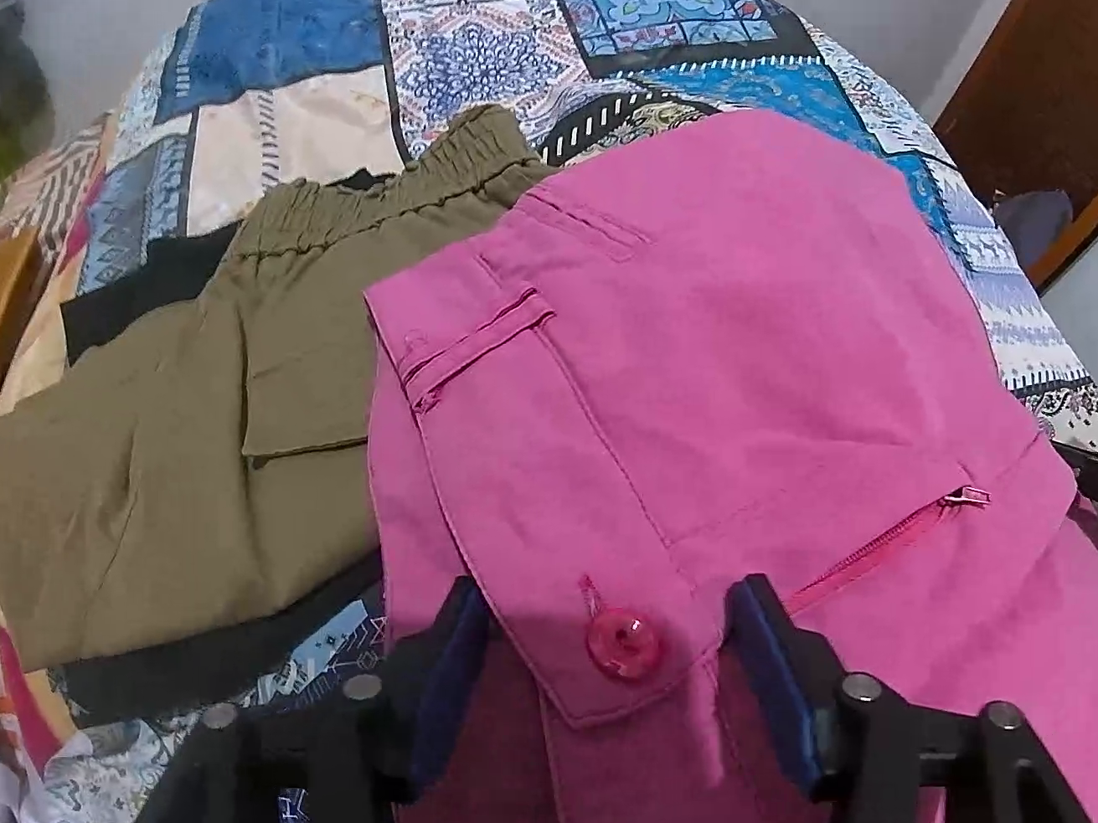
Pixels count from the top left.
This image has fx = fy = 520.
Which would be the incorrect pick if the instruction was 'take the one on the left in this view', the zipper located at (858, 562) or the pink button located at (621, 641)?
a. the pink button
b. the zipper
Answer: b
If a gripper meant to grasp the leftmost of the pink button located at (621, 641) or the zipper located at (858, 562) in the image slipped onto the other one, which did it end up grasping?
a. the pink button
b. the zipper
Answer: b
